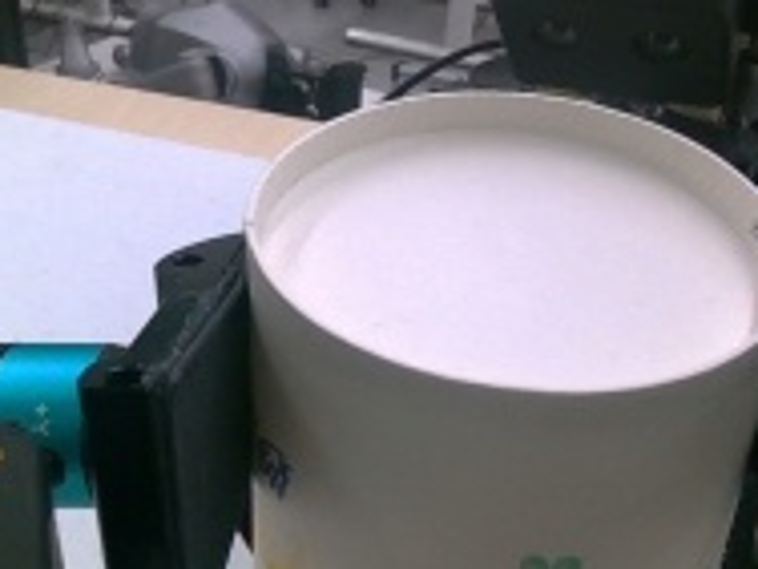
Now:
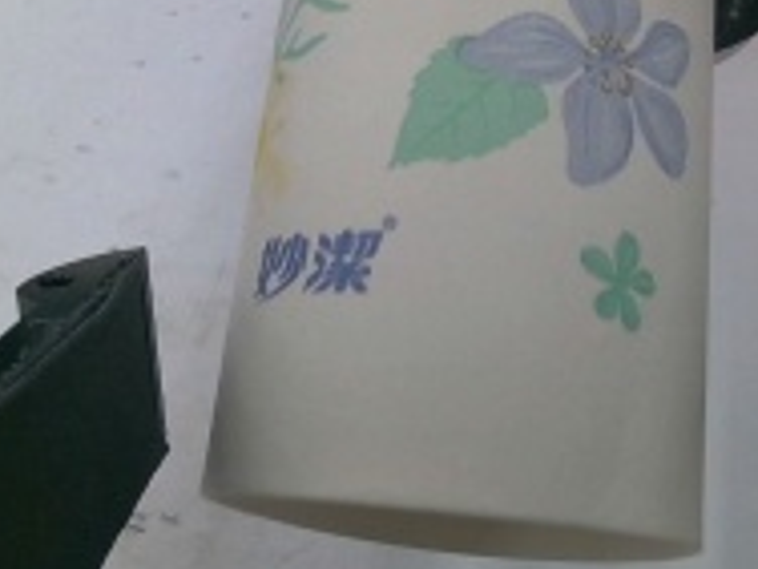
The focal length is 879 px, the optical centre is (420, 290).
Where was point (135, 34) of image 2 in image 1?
hidden
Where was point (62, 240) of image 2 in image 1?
hidden
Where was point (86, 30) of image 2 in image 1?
hidden
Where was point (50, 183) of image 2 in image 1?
hidden
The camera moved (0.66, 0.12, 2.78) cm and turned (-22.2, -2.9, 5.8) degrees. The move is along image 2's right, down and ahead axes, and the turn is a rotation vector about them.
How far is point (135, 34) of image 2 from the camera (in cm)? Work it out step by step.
Match in image 1: hidden, so can't triangulate
Estimated depth ~ 31.2 cm
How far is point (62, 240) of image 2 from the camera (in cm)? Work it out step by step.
Match in image 1: hidden, so can't triangulate
Estimated depth ~ 25.8 cm
